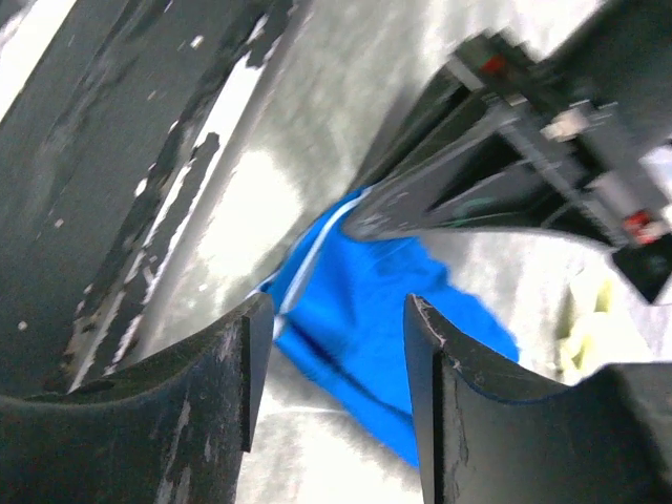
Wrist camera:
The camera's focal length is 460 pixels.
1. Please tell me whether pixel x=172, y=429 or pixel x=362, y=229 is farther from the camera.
Pixel x=362, y=229 is the more distant one.
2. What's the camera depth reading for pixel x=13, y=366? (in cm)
13.7 centimetres.
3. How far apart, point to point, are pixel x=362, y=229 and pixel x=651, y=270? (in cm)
About 14.7 centimetres, straight-line.
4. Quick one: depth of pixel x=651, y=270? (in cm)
Roughly 21.7 centimetres.
